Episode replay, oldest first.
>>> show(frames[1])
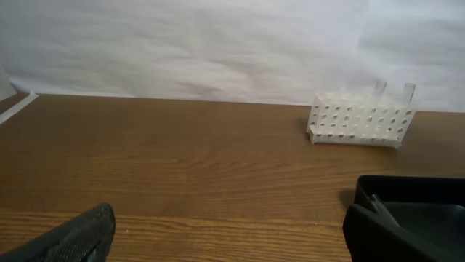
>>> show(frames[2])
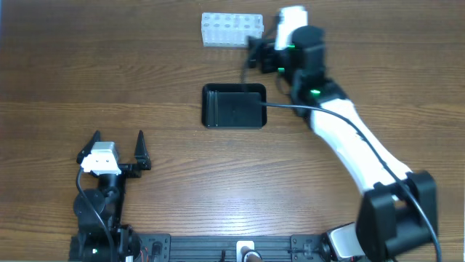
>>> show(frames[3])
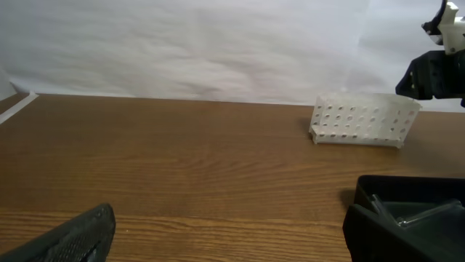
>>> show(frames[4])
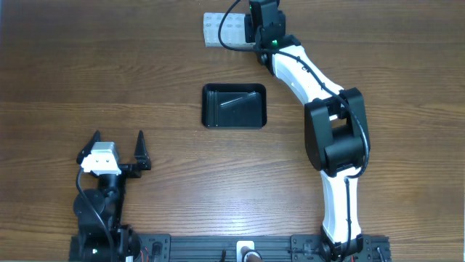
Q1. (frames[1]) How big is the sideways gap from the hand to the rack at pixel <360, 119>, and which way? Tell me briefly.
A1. About 24.5 cm to the right.

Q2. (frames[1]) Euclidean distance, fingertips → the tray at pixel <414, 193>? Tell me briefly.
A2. 35.8 cm away.

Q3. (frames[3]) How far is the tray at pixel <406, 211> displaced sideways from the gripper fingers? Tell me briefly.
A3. Estimate: 24.4 cm to the right.

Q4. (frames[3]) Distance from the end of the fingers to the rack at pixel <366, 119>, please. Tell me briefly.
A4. The fingertips are 44.2 cm from the rack at pixel <366, 119>.

